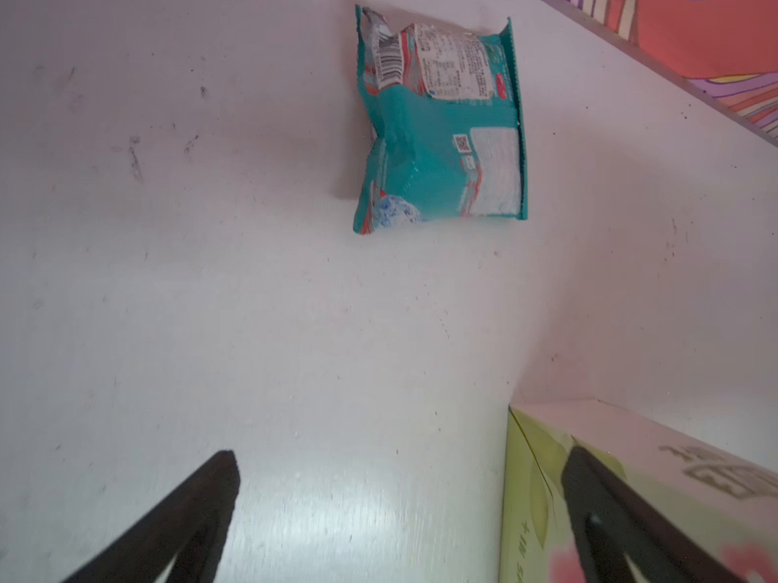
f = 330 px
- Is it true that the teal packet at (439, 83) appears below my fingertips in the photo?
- No.
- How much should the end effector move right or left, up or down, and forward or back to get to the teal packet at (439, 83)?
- It's 0.030 m to the right, 0.101 m up and 0.183 m forward.
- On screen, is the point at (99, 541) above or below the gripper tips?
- The point at (99, 541) appears below the gripper tips in the photo.
